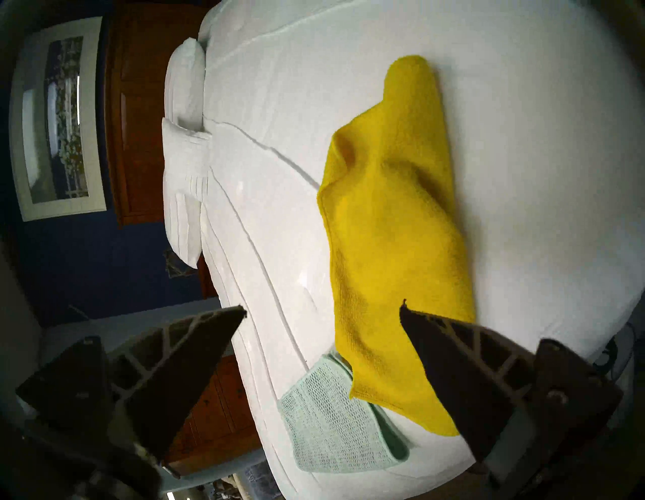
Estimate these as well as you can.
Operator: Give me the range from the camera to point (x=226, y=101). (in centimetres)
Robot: 71.2 cm.
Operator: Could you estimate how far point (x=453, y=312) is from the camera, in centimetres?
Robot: 14.8 cm.
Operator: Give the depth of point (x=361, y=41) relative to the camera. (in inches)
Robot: 8.5 in.
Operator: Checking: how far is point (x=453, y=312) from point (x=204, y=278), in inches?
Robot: 95.2 in.
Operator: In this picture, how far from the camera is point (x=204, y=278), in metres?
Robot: 2.248 m.
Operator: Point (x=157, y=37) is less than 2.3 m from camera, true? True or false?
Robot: True.
